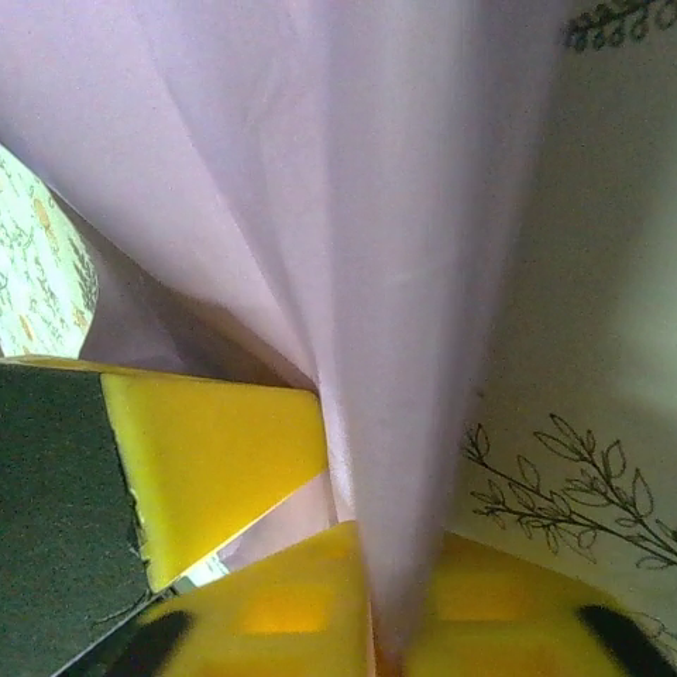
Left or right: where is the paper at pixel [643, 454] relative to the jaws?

I'm going with right.

